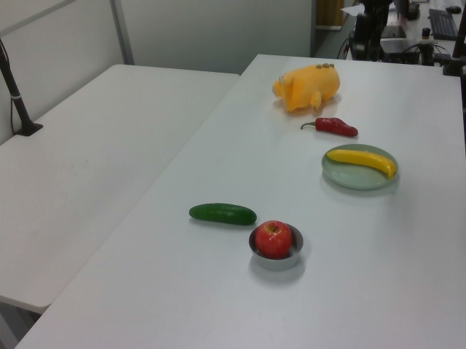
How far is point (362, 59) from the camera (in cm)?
99.9
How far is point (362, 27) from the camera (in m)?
0.94
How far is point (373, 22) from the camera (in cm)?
96.5
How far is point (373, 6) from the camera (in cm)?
94.1
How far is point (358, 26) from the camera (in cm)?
94.5
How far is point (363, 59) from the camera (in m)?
1.00
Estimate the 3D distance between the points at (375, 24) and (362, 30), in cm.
4.3
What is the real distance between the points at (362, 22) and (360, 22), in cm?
0.5
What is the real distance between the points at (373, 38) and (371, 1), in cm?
13.2
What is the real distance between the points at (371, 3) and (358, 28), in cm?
5.7
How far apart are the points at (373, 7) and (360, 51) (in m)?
0.09
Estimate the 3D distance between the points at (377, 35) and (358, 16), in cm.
13.2
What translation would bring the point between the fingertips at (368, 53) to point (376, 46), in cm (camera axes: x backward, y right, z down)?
-2.4, 2.8, -2.4
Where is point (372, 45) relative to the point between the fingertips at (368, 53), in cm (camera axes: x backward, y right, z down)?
-2.9, 1.9, -2.7
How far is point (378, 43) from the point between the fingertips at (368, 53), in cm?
4.6
